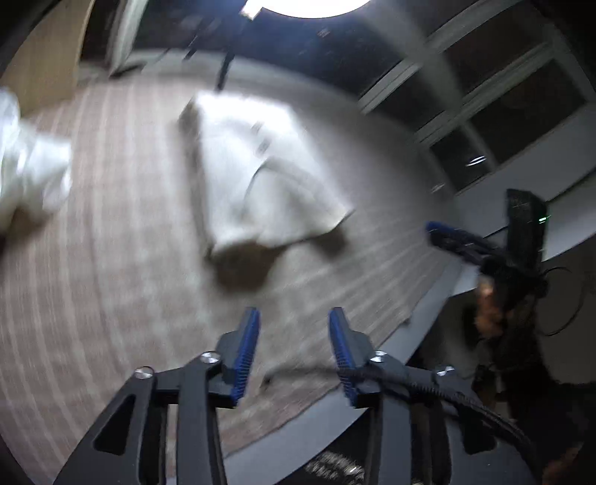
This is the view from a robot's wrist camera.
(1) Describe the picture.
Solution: A gripper with blue-lined fingers is over a checked cloth surface where a white, folded-looking item lies, with a bright lamp above, dark windows behind and another gripper held at the right.
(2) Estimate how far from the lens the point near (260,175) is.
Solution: approx. 28.1 centimetres
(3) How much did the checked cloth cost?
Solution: Can't tell from the photo.
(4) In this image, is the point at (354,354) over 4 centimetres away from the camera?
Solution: yes
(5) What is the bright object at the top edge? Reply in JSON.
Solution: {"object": "lamp"}
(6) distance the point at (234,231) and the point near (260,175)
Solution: approx. 8.6 centimetres
